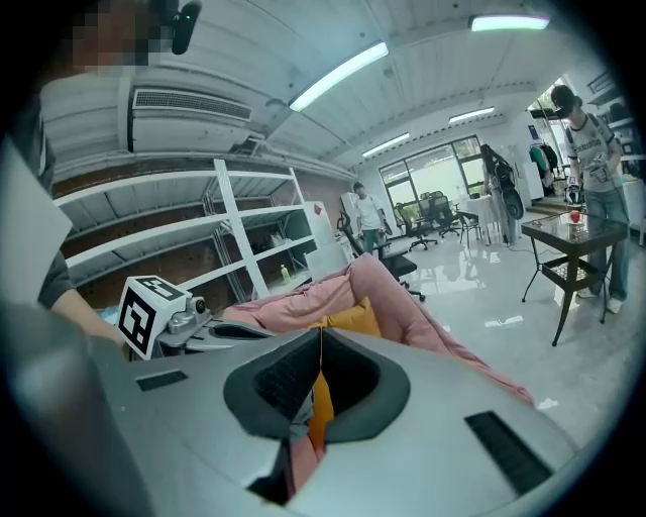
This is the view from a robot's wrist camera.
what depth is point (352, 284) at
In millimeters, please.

583 mm.

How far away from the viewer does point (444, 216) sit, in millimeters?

2948 mm.

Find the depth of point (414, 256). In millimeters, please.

2744 mm.

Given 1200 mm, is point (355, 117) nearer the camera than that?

No.

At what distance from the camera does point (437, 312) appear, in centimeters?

121.5 cm.

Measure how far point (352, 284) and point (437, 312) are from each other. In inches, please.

49.1 in.

